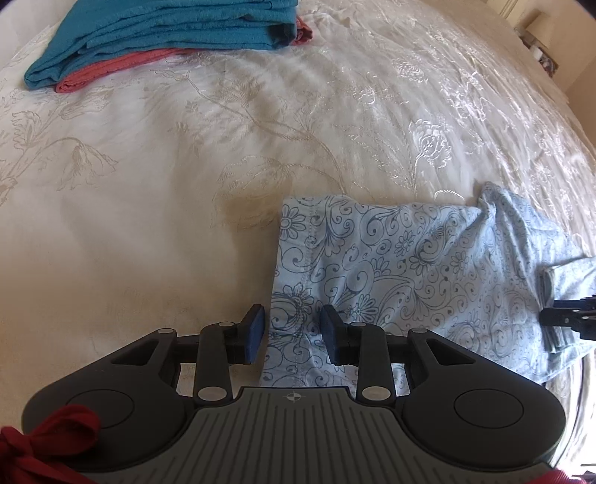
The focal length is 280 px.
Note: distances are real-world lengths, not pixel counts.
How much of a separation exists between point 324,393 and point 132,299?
0.394ft

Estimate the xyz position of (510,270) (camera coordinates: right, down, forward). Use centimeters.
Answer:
(20.1, 1.9, 20.1)

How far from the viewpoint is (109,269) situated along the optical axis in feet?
0.439

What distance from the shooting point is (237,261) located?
156 mm

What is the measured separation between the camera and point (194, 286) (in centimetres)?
14.5

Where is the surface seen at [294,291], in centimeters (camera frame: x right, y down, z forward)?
(0.0, 2.1, 13.9)

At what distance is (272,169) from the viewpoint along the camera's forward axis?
0.183 metres

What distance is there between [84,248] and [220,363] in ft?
0.409

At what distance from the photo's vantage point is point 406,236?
16.4 centimetres

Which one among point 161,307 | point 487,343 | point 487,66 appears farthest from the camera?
point 487,66

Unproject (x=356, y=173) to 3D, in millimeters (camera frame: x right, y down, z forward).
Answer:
(45, -56, 194)

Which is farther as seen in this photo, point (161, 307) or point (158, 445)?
point (161, 307)

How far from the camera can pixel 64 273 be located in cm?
12.3

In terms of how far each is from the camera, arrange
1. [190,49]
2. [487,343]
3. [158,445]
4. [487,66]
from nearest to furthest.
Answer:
1. [158,445]
2. [487,343]
3. [190,49]
4. [487,66]

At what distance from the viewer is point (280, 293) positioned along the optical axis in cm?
13.7

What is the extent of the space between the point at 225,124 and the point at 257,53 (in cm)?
12.7

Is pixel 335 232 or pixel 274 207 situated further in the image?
pixel 274 207

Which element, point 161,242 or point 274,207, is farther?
point 274,207

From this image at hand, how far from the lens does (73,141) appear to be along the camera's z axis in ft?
0.502

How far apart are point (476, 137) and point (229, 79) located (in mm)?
280

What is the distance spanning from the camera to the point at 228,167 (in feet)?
0.579

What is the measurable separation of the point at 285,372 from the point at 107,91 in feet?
0.905

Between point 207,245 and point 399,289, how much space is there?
118mm
